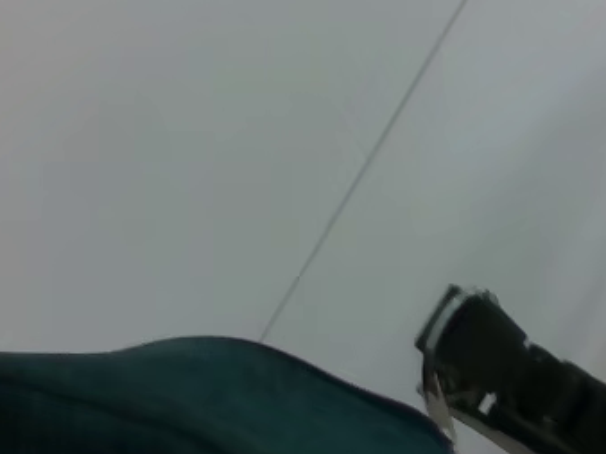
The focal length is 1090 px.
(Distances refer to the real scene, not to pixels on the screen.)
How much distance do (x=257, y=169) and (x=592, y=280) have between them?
69.9 cm

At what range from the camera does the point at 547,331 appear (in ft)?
4.07

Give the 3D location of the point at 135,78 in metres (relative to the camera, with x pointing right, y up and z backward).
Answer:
(-0.089, 0.079, -0.584)

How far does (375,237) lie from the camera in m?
0.85

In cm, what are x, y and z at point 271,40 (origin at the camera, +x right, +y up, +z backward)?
(-1.9, 11.1, -65.5)

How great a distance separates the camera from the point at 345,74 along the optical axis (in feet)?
2.38

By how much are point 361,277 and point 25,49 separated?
0.40 meters

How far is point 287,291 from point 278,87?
0.17 m

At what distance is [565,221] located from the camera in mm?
1137

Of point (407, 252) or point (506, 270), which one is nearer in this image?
point (407, 252)

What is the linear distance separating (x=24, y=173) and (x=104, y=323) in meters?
0.13

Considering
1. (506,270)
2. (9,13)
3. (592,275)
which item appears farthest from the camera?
(592,275)

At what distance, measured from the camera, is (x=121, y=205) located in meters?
0.62

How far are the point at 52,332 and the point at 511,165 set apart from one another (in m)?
0.50

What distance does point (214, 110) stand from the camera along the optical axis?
0.64m

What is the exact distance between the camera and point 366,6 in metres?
0.71

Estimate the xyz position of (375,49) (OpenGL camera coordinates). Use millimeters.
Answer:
(49, 120, -740)

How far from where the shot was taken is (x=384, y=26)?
0.74 m

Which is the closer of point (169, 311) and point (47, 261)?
point (47, 261)

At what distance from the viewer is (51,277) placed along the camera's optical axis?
600mm

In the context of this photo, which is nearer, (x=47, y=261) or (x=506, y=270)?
(x=47, y=261)

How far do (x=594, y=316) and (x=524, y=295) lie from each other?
240 millimetres

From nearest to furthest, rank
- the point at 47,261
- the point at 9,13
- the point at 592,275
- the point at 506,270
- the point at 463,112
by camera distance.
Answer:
1. the point at 9,13
2. the point at 47,261
3. the point at 463,112
4. the point at 506,270
5. the point at 592,275
